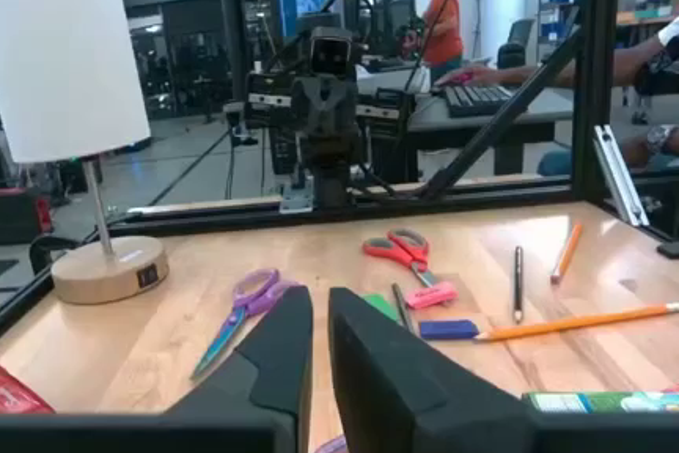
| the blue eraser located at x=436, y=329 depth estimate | 43.8 cm |
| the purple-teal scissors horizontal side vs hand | left |
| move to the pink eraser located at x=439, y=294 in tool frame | right 14.8 cm, then down 17.6 cm, then forward 34.2 cm |
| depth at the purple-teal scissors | 54.4 cm |
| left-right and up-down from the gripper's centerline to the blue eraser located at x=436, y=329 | right 12.8 cm, then down 18.0 cm |
